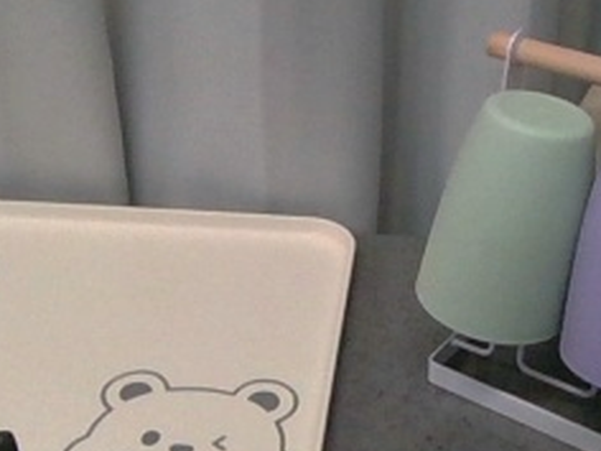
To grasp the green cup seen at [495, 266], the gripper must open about 0.065 m.
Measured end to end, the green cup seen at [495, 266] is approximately 0.122 m.
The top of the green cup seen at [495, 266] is 0.165 m above the tabletop.
